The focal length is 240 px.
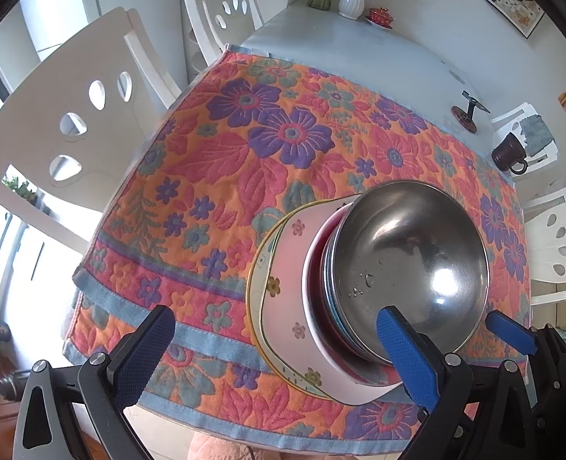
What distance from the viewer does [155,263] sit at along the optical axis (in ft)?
0.710

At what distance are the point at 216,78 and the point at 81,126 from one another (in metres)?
0.225

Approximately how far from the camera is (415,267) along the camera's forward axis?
0.168m

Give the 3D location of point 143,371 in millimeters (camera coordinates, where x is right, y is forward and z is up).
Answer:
(-53, 69, -54)

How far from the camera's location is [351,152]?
31.2cm

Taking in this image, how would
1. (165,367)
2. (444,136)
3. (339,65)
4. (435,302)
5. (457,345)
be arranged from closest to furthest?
(457,345) < (435,302) < (165,367) < (444,136) < (339,65)

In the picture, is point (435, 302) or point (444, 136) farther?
point (444, 136)

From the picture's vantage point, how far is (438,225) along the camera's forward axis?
0.152 meters

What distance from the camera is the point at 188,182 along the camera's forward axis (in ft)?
0.833

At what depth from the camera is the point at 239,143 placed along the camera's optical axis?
0.938 ft

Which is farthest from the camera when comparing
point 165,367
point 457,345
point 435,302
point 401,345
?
point 165,367

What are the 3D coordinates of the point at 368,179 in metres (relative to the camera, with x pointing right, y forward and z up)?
(0.112, 0.298, 0.066)

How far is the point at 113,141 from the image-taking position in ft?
0.973

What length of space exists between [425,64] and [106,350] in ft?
3.402

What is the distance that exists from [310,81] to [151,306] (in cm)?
41.1

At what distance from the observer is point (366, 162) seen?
1.014 ft

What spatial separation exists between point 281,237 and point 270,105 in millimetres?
224

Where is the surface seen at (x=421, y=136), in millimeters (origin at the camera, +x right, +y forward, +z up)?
(252, 364, 171)

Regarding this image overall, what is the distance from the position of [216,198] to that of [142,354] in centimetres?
20.0

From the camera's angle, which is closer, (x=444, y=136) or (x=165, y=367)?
(x=165, y=367)

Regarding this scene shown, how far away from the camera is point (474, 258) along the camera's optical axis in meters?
0.131

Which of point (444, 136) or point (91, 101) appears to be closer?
point (91, 101)

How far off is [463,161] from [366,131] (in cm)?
22.8
